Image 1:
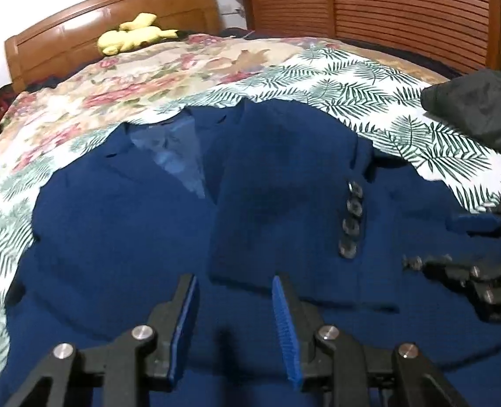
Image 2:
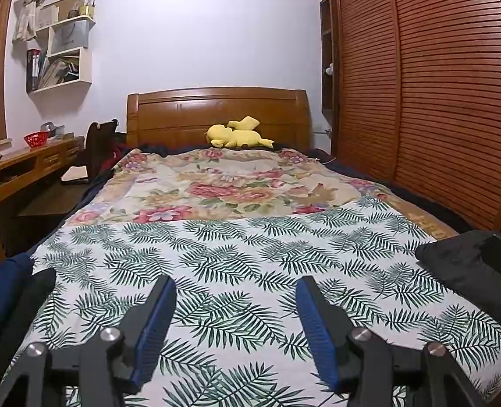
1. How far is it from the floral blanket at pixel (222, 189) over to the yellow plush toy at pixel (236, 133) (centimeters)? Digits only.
80.7
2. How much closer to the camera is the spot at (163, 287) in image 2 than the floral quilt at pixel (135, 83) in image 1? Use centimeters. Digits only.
76.9
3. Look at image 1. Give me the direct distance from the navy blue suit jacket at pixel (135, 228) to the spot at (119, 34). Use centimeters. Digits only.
157.3
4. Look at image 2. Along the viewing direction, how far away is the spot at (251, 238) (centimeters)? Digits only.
78.4
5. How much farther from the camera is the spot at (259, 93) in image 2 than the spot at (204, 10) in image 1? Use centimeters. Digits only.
56.1
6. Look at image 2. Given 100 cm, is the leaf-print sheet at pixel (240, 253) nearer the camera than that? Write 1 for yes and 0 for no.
1
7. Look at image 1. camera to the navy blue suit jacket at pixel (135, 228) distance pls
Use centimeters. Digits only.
24.9
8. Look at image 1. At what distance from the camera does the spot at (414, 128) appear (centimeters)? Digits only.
36.8
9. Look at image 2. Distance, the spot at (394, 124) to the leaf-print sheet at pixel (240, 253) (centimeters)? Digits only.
111.8
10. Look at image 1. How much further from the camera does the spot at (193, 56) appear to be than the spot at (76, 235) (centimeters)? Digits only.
81.6
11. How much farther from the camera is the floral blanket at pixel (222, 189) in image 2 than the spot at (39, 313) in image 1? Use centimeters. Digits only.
110.1
